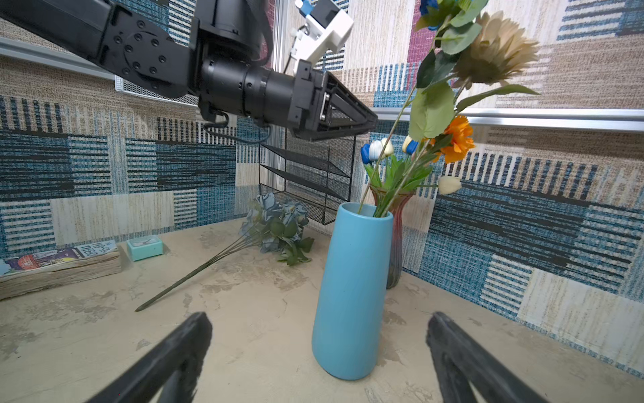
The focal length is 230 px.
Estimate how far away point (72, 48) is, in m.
0.21
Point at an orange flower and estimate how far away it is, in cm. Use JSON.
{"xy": [459, 128], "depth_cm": 29.4}
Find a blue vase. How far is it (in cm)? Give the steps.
Location: (356, 269)
Endpoints: (321, 287), (385, 295)
Apparent span = √((385 - 321)² + (295 - 287)²) = 64 px
Physical span ≈ 8.4 cm
Distance = focal length × physical span / apparent span = 230 × 8.4 / 64 = 30.2 cm
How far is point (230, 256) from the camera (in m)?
0.58
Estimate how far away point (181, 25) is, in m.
0.64
